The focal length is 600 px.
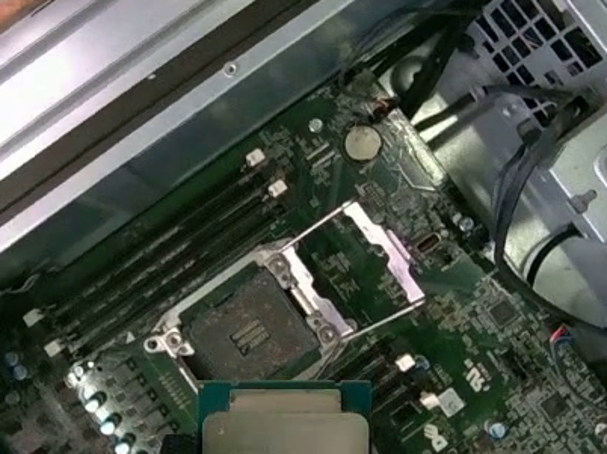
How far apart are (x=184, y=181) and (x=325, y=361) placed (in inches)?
4.97

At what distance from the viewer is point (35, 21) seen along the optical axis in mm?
350

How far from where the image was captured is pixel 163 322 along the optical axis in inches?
12.88

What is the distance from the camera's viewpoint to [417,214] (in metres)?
0.34

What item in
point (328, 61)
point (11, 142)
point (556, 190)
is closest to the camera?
point (556, 190)

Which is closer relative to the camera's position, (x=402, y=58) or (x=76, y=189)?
(x=76, y=189)

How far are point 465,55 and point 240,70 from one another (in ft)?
0.72

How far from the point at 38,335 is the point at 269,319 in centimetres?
12.5

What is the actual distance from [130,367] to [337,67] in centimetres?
20.0

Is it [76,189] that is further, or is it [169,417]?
[169,417]

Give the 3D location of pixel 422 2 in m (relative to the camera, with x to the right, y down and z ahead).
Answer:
(0.062, -0.118, 0.320)

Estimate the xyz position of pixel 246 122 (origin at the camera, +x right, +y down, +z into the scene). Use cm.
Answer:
(-2.9, -5.3, 30.5)

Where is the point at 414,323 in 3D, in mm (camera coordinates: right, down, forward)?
(61, 54, 340)

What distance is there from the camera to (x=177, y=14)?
35.9cm

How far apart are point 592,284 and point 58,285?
1.008 feet

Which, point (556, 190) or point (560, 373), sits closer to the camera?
point (556, 190)

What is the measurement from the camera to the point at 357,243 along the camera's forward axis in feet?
1.12

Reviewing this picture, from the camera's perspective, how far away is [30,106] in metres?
0.35

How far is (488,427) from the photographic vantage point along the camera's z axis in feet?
1.11

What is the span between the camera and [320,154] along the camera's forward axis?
1.115ft

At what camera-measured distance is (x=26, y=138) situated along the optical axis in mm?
348

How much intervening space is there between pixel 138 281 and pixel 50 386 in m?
0.08

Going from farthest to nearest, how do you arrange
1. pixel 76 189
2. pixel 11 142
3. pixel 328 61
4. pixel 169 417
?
1. pixel 11 142
2. pixel 169 417
3. pixel 328 61
4. pixel 76 189
